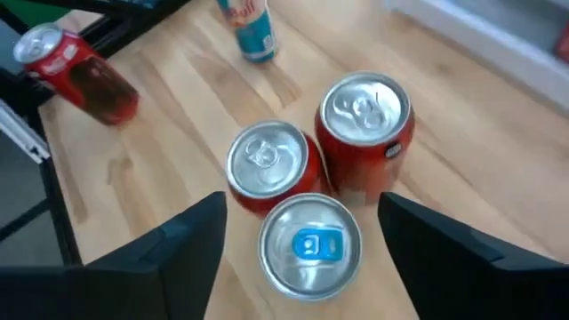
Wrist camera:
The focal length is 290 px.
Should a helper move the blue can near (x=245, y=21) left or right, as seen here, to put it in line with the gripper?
Right
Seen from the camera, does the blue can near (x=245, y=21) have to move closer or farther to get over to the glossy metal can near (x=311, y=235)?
Closer
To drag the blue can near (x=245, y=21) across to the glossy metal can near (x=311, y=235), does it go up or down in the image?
Down
